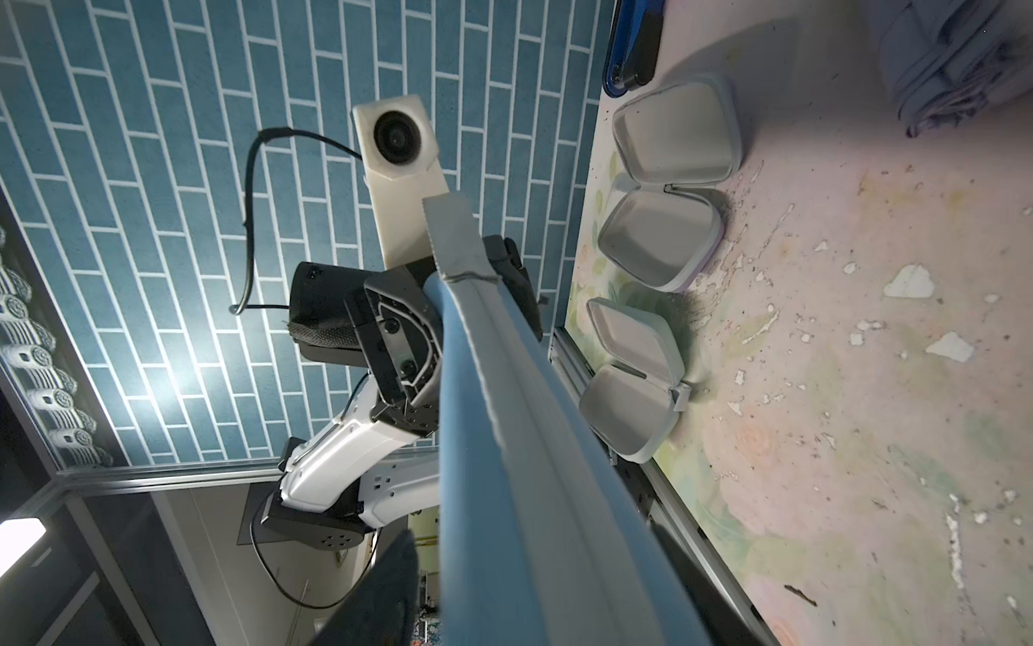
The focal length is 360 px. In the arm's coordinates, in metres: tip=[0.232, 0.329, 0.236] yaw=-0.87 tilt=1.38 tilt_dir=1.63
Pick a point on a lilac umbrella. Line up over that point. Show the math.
Lilac umbrella: pixel (950, 55)
Spot straight below the gripper: right of the picture
Offset right in the picture ≈ 0.014 m (measured in the arm's xy plane; from this camera angle, the point appears left of the landing spot)
Offset up in the picture ≈ 0.166 m
Picture right, in the arm's axes = (cos(yaw), sin(yaw)) = (cos(-0.87), sin(-0.87)) = (0.645, -0.764)
Picture up, in the arm's axes = (-sin(yaw), cos(yaw)) = (0.764, 0.645)
Move = offset right * picture right + offset up * picture up = 0.014 * (0.645, -0.764) + 0.166 * (0.764, 0.645) = (0.136, 0.096) m
Goal = tip + move = (0.232, 0.329) + (0.136, 0.096) = (0.368, 0.425) m
Length of the move = sqrt(0.136^2 + 0.096^2) = 0.166 m
Lined up before the move (within 0.02 m)? 0.166 >= 0.02, so no
